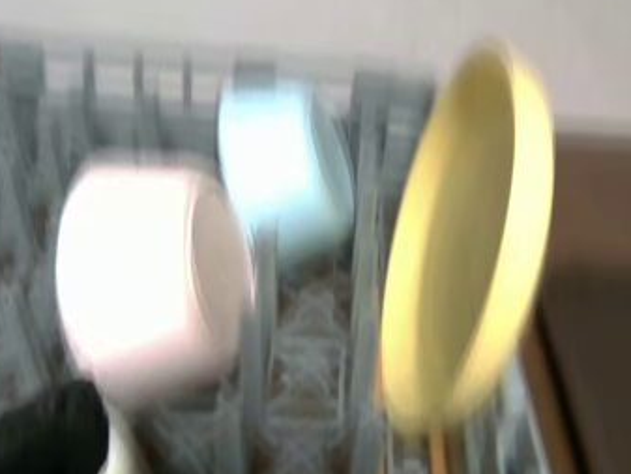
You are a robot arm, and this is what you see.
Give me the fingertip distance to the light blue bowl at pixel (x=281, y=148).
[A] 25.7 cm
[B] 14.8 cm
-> A
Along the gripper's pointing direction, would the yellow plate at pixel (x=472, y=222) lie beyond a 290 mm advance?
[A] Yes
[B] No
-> B
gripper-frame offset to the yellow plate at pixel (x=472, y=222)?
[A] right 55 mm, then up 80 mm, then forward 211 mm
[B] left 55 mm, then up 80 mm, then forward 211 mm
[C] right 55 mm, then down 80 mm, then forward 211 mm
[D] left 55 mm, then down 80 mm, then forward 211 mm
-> C
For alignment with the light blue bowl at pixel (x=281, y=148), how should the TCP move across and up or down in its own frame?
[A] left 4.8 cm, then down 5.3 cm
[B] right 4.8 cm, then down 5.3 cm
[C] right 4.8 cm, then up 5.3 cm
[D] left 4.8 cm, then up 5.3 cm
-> A
